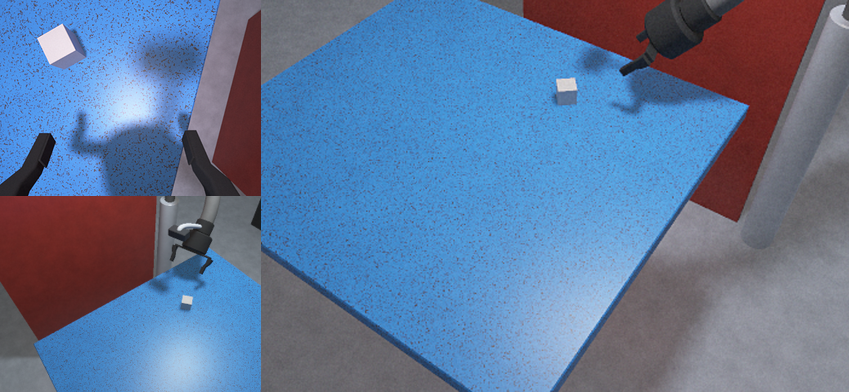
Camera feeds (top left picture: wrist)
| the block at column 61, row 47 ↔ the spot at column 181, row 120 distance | 6.0 inches |
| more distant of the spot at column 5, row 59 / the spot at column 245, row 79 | The spot at column 245, row 79 |
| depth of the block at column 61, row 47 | 6.8 inches |
